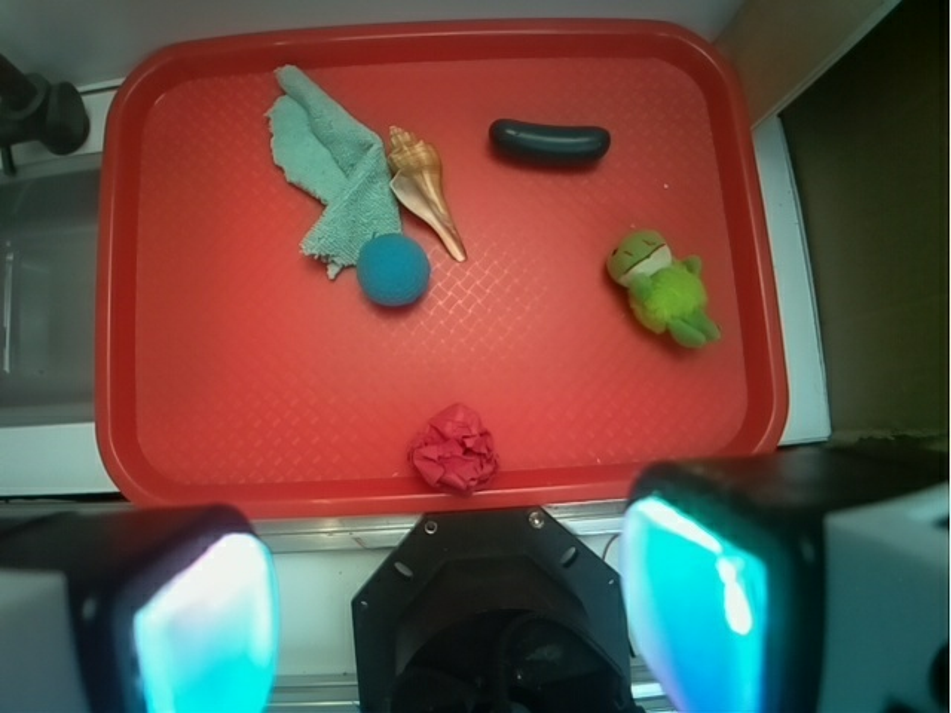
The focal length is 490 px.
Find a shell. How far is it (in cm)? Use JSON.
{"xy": [424, 192], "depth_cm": 27.8}
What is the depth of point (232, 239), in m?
0.292
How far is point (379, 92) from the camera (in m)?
0.303
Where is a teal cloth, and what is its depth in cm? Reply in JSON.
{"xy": [330, 170], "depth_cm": 29.3}
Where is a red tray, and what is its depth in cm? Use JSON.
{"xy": [225, 400], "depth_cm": 28.4}
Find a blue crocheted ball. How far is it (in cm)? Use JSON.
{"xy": [394, 274], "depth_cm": 26.3}
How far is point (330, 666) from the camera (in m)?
0.274
